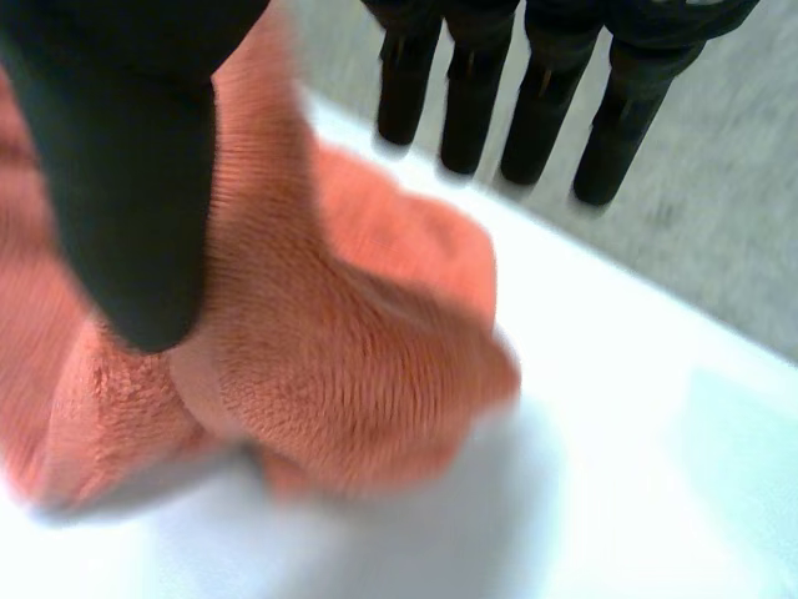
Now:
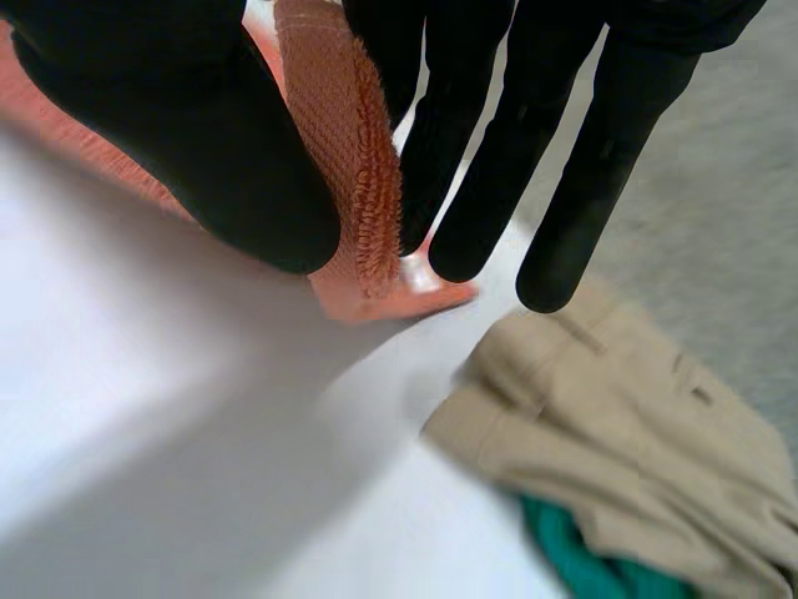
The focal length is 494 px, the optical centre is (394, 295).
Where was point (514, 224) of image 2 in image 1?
[712, 324]
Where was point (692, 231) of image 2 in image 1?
out of view
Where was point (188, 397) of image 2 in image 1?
out of view
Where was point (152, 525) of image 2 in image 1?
out of view
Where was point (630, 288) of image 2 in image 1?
out of view
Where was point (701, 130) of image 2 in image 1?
out of view
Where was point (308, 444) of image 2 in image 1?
out of view
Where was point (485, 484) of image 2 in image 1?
out of view
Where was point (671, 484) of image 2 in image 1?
out of view
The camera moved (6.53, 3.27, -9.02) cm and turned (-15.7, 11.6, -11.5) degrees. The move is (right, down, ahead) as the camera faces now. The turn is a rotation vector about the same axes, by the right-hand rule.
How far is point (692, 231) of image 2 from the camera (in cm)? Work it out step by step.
Same point in image 1: out of view, so can't triangulate
Depth by eye: about 56.4 cm
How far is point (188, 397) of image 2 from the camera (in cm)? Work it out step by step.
Same point in image 1: out of view, so can't triangulate
Depth by eye: about 21.9 cm
